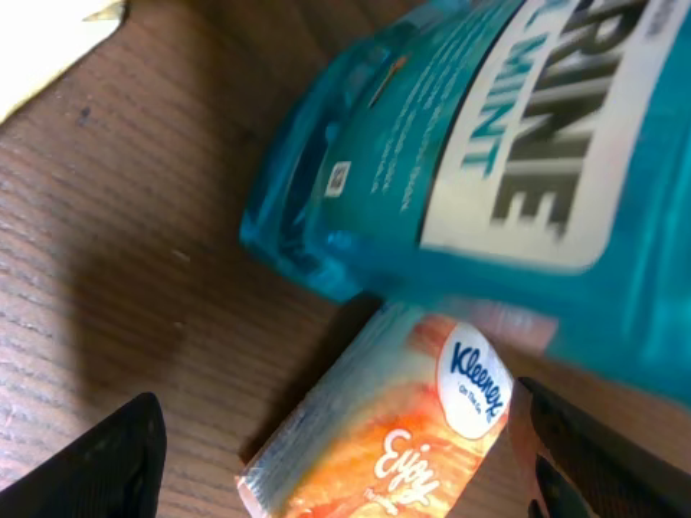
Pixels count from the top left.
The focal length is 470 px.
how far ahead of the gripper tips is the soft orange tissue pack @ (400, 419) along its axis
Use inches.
Still 0.8 inches.
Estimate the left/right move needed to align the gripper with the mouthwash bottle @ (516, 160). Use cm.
Roughly 2.6 centimeters to the right for the mouthwash bottle @ (516, 160).
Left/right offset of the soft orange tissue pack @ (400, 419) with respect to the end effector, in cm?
Roughly 2.0 centimeters to the right.
